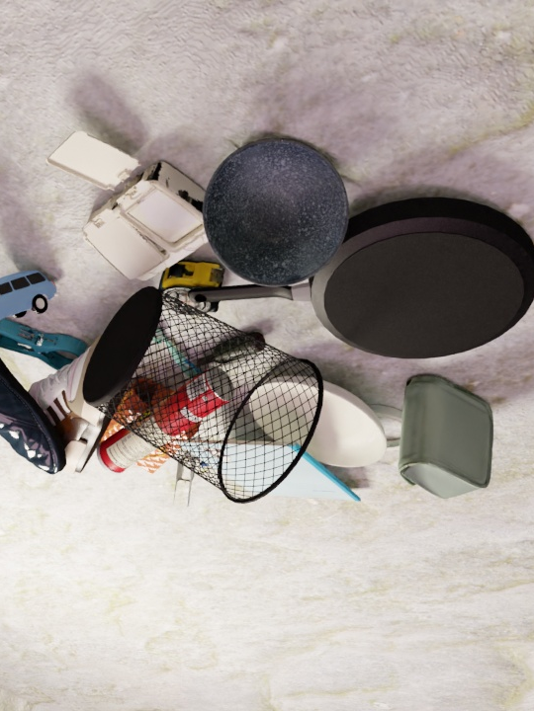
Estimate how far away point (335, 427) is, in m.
1.14
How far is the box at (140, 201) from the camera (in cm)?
93.5
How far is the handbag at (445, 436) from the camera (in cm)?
107.4
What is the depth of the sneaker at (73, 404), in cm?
117.6
